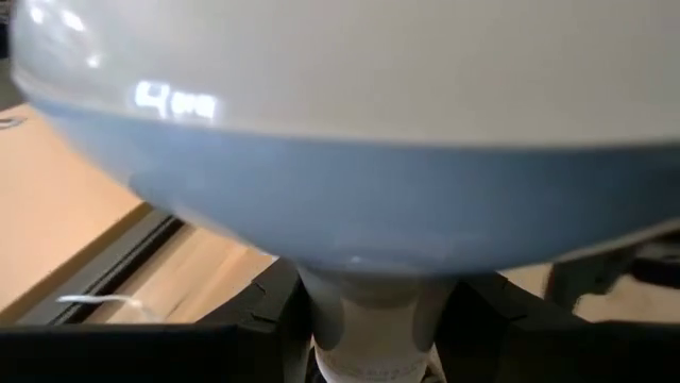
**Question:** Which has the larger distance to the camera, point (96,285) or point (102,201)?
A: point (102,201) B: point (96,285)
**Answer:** A

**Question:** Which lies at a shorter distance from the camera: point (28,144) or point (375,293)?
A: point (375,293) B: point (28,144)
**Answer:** A

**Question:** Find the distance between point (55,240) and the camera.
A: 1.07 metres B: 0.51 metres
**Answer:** B

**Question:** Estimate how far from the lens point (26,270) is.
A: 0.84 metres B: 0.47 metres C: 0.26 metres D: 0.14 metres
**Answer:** B

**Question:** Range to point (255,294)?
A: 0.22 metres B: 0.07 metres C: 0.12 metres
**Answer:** B

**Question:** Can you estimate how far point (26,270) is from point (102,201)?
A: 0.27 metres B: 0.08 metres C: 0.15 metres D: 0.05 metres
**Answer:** C

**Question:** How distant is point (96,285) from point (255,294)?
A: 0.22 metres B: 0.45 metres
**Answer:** B

